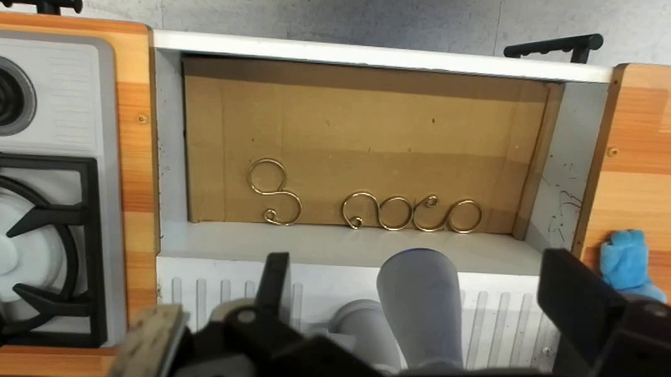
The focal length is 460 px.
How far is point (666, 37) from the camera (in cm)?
89.1
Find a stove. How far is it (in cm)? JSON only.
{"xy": [30, 182], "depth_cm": 33.3}
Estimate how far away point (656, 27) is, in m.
0.885
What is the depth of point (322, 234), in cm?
43.2
